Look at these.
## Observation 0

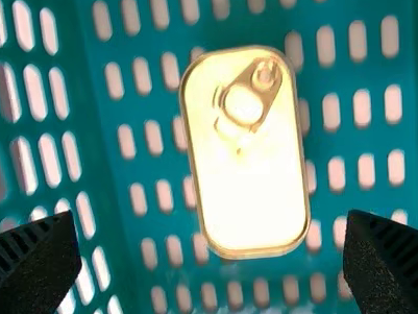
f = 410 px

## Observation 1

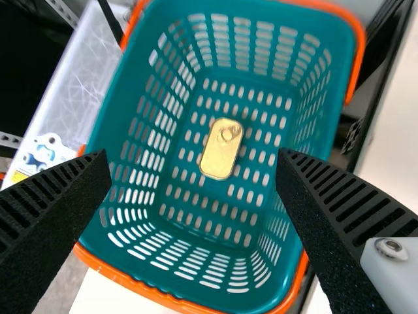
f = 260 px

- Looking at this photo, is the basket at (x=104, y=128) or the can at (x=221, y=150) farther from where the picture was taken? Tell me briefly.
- That would be the can.
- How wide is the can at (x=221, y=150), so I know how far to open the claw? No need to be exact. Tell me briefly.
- Around 6cm, I'd say.
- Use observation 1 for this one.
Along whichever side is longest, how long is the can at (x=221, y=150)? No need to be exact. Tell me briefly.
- Probably 11cm.
